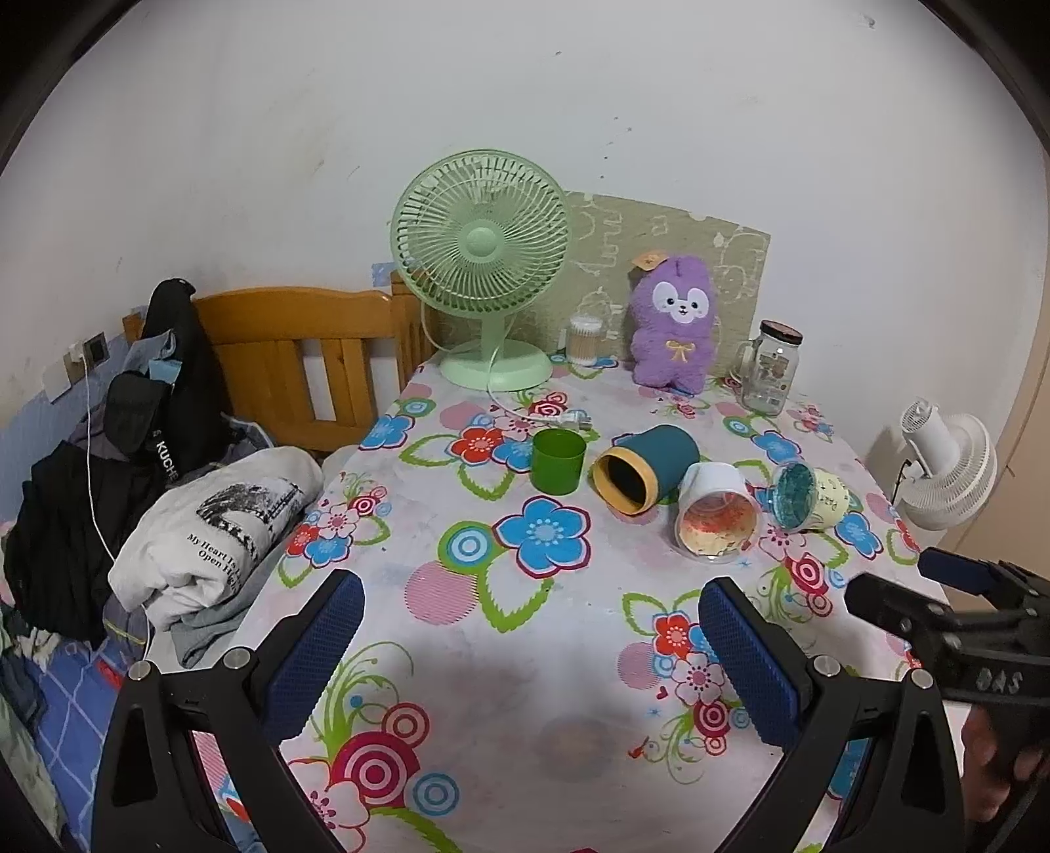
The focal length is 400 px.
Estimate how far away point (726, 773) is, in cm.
17.4
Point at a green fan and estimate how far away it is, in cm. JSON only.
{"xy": [479, 229], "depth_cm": 39.6}
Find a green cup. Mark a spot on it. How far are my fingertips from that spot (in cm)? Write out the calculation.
Where the fingertips would meet: at (528, 562), depth ~ 13.1 cm
Green cup: at (556, 448), depth ~ 40.5 cm
Forward = object depth - fingertip depth = 40.5 - 13.1 = 27.4 cm
Right of the fingertips ~ 2.8 cm
Down from the fingertips ~ -4.4 cm
Straight-line distance = sqrt(forward**2 + right**2 + down**2) = sqrt(27.4**2 + 2.8**2 + (-4.4)**2) = 27.9 cm
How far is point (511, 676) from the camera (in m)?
0.239
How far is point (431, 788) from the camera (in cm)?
17.0
